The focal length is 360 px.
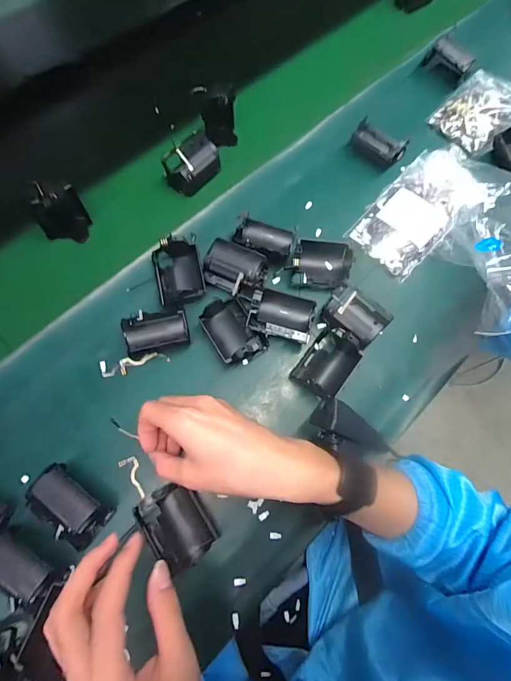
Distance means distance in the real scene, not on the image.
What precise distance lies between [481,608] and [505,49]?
31.43 inches

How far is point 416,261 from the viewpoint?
17.48 inches

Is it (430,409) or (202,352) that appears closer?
(202,352)

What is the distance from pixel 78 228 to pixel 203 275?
0.177m

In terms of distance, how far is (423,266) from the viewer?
445 millimetres

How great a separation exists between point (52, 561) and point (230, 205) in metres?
0.421

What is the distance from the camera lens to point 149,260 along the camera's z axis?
1.407 feet

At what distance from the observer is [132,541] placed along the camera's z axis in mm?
255

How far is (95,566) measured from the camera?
255mm

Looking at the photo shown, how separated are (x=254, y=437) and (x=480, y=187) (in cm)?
43.7

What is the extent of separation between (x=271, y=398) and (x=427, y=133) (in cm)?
44.9

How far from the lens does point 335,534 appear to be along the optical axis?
46.4cm

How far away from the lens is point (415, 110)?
52.7 cm

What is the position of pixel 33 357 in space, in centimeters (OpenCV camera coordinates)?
(-23.6, 1.8, 38.0)

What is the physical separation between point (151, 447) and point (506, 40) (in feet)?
2.749

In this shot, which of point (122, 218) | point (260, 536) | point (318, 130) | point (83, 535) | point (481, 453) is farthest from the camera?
point (481, 453)

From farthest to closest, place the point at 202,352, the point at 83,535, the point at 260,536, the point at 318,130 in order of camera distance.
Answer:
the point at 318,130
the point at 202,352
the point at 260,536
the point at 83,535

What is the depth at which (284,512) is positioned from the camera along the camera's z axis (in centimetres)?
36.0

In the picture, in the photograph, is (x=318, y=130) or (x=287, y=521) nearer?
(x=287, y=521)

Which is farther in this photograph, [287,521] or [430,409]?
[430,409]

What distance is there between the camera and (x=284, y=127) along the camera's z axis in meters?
0.685

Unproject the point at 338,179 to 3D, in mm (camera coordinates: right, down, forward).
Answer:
(116, -225, 499)

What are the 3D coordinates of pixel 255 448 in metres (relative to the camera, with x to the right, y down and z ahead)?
(0.000, 0.087, 0.289)
